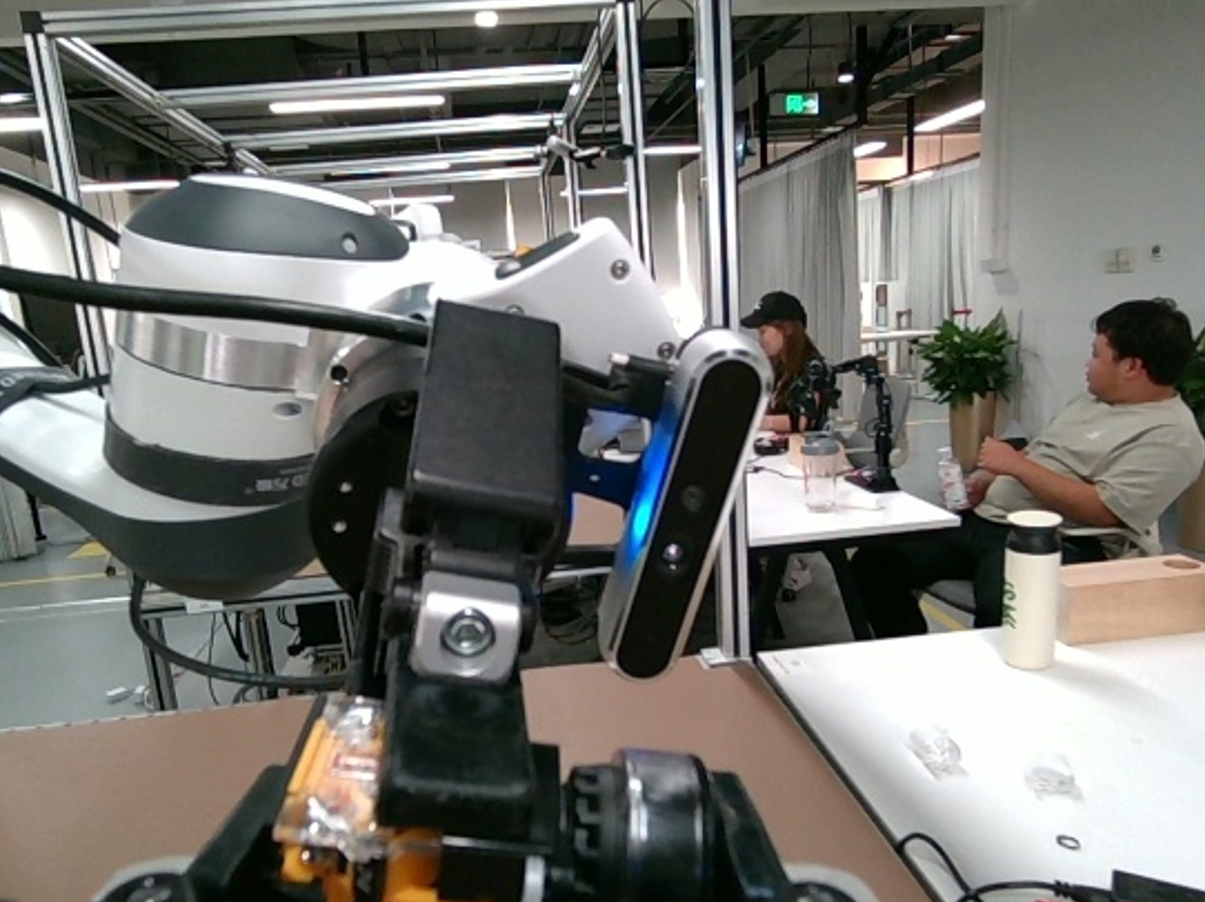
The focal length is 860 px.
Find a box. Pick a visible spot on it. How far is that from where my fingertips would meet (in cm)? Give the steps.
Where the fingertips would meet: at (509, 807), depth: about 16.4 cm
Box: at (1130, 596), depth: about 127.3 cm
Forward = object depth - fingertip depth = 127.3 - 16.4 = 110.9 cm
Right of the fingertips: about 85.4 cm
Down from the fingertips: about 9.3 cm
Straight-line distance = sqrt(forward^2 + right^2 + down^2) = sqrt(110.9^2 + 85.4^2 + 9.3^2) = 140.3 cm
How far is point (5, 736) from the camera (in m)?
1.210
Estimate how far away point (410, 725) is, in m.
0.127
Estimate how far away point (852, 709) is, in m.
1.129
